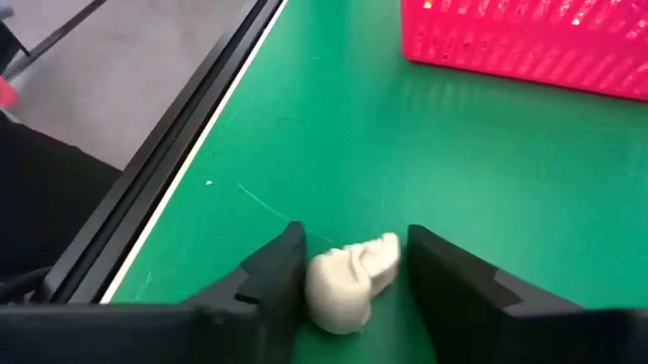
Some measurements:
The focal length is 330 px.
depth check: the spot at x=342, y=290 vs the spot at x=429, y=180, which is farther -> the spot at x=429, y=180
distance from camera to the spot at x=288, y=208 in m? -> 0.111 m
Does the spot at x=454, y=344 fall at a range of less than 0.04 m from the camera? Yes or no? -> no
